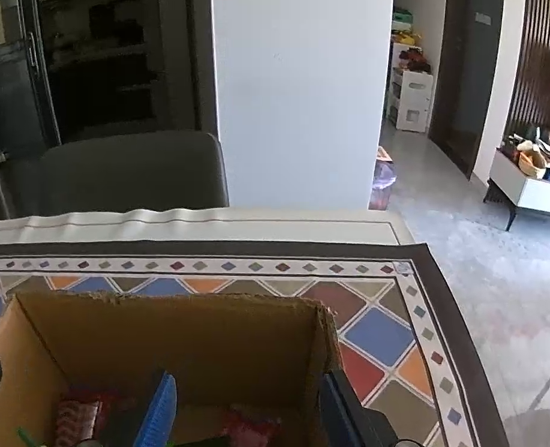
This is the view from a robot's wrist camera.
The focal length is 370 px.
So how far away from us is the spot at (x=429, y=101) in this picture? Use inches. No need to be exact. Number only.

123

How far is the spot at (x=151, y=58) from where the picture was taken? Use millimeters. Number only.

1399

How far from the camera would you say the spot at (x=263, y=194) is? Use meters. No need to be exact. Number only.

1.47

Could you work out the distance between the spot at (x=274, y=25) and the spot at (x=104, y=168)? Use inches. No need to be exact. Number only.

32

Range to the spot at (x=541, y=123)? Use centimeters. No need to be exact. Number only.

195

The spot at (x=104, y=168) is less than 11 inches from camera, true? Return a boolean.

false

